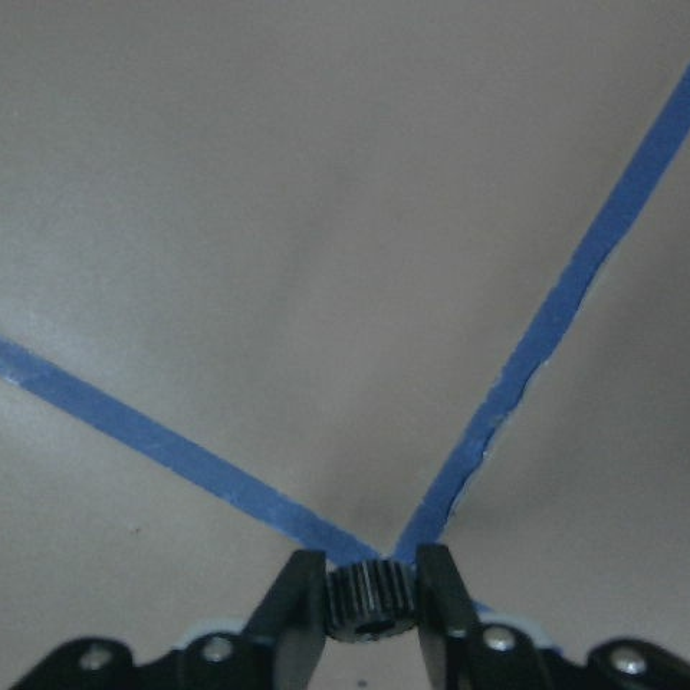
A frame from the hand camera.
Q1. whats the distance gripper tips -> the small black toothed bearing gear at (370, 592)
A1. 0.022m

